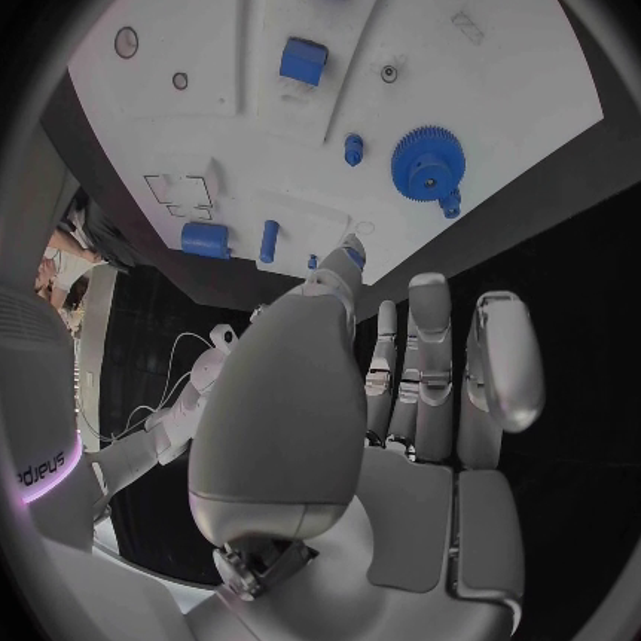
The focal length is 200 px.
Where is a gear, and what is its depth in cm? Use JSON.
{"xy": [424, 162], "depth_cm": 12.1}
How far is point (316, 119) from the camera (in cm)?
10.7
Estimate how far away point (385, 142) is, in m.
0.127
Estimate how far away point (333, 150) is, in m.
0.137
